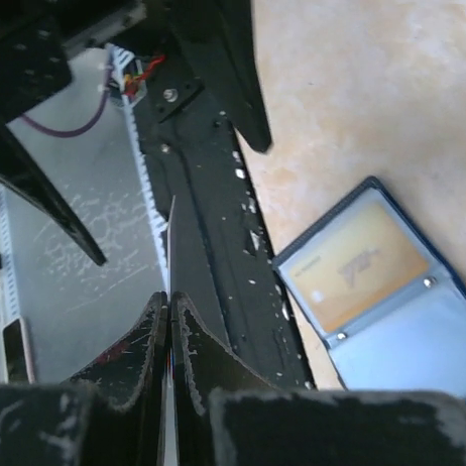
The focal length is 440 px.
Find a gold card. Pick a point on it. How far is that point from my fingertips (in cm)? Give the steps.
Where the fingertips would meet: at (171, 301), depth ≈ 14.9 cm
Gold card: at (362, 262), depth ≈ 29.7 cm
Forward = object depth - fingertip depth = 29.7 - 14.9 = 14.8 cm
Right of the fingertips ≈ 12.6 cm
Down from the fingertips ≈ -0.6 cm
Distance = √(forward² + right² + down²) = √(14.8² + 12.6² + (-0.6)²) = 19.4 cm
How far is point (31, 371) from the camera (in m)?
0.633
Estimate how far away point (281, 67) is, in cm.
36.1
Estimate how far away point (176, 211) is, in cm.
43.9
